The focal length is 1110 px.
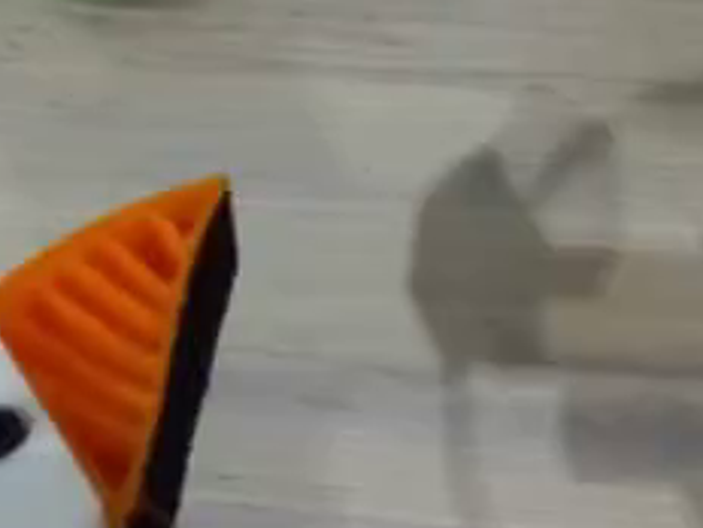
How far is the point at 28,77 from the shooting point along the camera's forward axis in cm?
40.2

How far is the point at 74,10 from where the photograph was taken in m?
0.395

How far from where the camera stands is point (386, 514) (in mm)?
387

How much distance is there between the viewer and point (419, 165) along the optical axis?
0.370 meters

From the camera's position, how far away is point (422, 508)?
38.3cm

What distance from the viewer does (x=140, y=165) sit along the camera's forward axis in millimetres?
395

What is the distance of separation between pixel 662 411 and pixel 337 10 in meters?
0.171

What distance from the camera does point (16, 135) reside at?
405mm

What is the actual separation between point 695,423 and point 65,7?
0.846 ft

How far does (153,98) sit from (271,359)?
0.325ft

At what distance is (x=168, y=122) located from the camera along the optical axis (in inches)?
15.38

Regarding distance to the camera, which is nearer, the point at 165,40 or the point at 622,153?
the point at 622,153

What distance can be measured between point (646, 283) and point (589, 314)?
21mm

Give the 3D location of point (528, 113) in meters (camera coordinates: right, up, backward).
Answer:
(0.058, 0.049, -0.359)

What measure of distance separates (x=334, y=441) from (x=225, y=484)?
0.138 ft

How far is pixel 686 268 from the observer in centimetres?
35.2

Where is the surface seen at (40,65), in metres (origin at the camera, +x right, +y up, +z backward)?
(-0.109, 0.071, -0.400)

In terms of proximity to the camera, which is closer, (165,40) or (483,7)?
(483,7)

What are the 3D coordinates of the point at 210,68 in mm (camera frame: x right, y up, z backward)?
(-48, 68, -385)

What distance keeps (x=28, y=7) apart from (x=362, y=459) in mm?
196
